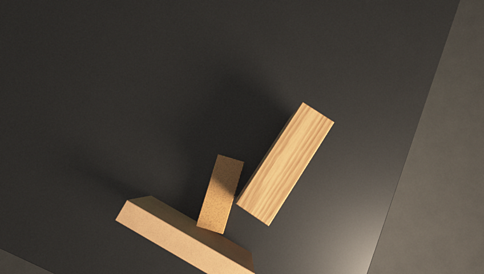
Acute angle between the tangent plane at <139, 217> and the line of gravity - 90°
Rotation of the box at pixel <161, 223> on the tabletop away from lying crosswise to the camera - 29°
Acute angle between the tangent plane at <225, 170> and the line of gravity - 90°
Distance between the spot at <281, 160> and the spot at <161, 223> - 17.0 centimeters
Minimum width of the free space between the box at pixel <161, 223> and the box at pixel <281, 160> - 5.8 centimeters
